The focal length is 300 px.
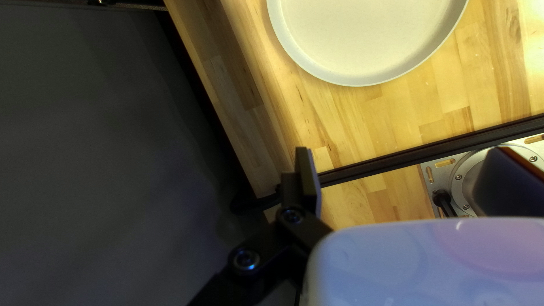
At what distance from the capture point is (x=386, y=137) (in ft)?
1.525

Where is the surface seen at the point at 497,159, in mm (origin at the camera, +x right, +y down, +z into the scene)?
(102, 0, 136)

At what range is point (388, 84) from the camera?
433 mm

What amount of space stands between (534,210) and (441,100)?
35.9cm

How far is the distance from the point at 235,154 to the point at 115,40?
0.886ft

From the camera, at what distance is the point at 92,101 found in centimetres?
41.5

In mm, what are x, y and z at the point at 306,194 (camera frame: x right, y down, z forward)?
(12, 13, 108)

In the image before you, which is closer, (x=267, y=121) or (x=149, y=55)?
(x=267, y=121)

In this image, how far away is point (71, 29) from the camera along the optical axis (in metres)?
0.417

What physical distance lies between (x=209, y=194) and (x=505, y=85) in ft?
1.690

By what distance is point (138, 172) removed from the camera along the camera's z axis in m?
0.454

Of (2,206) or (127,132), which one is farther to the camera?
(127,132)

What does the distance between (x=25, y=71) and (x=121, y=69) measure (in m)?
0.154

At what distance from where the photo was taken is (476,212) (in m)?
0.439

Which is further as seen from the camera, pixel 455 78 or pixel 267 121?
pixel 267 121

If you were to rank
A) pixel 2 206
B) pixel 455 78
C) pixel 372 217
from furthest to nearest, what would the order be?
pixel 372 217, pixel 455 78, pixel 2 206

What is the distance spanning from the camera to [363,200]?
0.517 metres

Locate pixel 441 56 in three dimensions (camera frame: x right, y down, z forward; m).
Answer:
(0.228, -0.138, 0.406)

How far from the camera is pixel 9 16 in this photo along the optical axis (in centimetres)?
34.4

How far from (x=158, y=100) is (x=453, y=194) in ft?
1.723

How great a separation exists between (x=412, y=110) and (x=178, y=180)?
398 millimetres

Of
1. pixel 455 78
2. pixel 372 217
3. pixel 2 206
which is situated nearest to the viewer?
pixel 2 206

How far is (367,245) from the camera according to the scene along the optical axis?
72 mm
